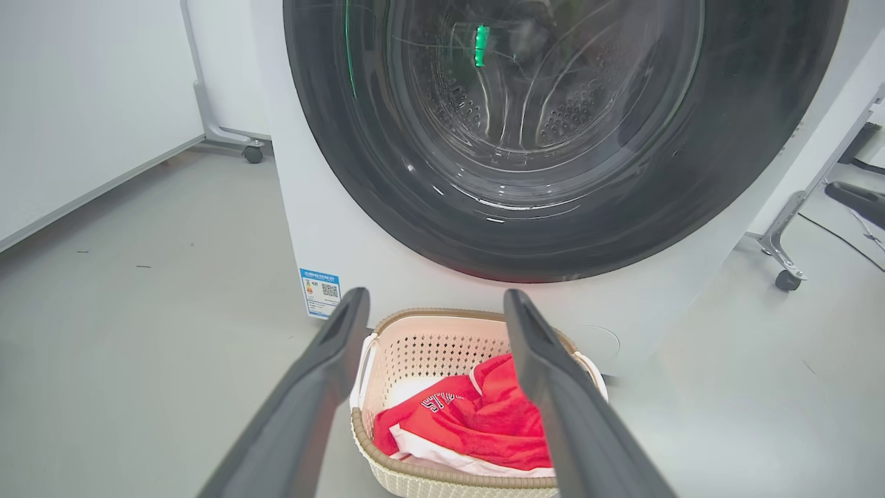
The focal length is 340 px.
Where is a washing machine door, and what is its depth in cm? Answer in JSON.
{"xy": [692, 172], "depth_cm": 28.6}
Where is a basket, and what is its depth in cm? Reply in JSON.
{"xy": [428, 339], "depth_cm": 44.7}
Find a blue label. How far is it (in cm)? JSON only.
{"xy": [319, 292], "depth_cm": 50.2}
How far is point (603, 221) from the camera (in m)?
0.329
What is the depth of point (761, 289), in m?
0.918
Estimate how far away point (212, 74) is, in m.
0.921
